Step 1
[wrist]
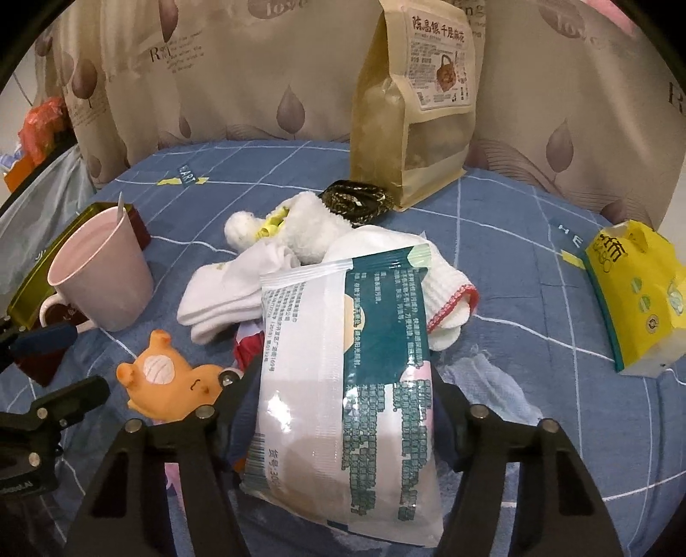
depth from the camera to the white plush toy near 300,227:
16.9 centimeters
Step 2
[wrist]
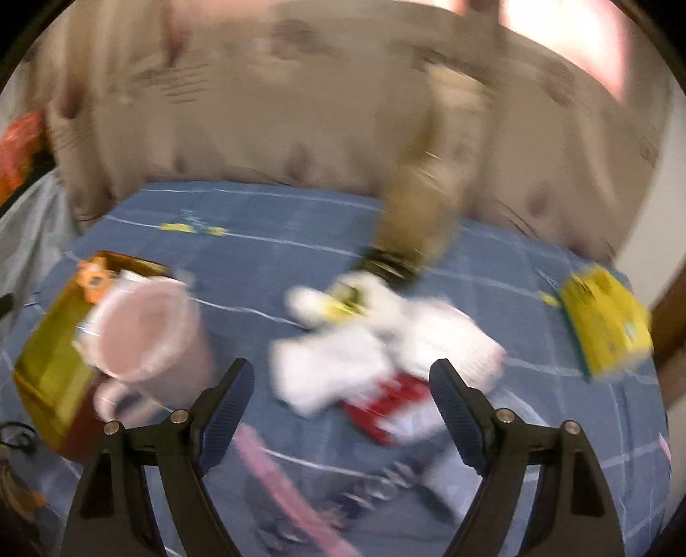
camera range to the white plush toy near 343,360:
19.8 centimeters
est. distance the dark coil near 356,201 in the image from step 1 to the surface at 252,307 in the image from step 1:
14.8 centimeters
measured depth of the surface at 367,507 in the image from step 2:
14.8 centimeters
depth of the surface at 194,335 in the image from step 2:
15.9 centimeters
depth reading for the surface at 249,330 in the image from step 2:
25.2 centimeters
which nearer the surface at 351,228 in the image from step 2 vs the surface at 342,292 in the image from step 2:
the surface at 342,292 in the image from step 2
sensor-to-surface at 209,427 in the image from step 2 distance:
6.6 centimeters
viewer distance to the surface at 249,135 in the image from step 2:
39.9 centimeters
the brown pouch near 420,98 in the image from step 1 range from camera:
18.5 centimeters
